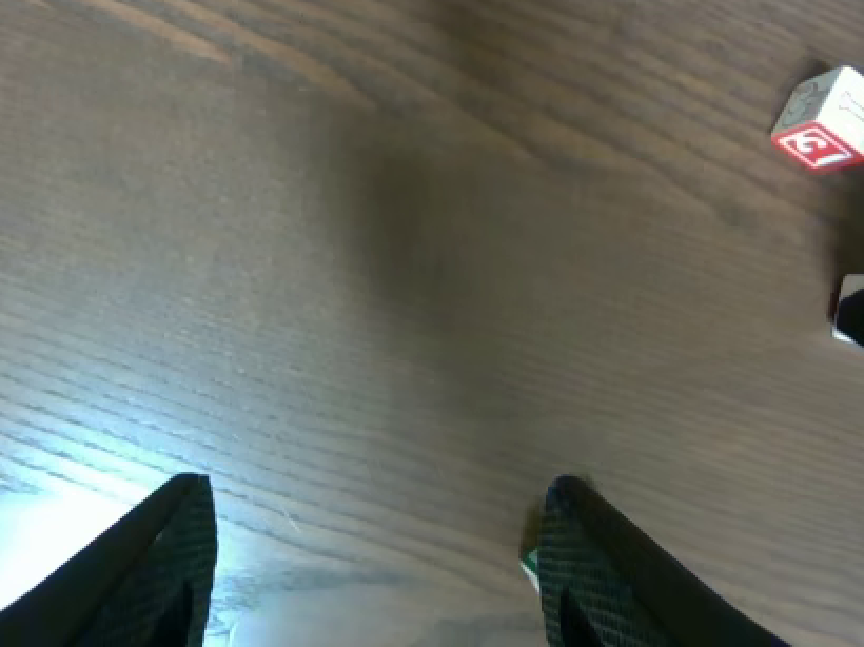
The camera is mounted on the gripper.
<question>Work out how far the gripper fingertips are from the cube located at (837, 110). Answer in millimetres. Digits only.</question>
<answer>291</answer>
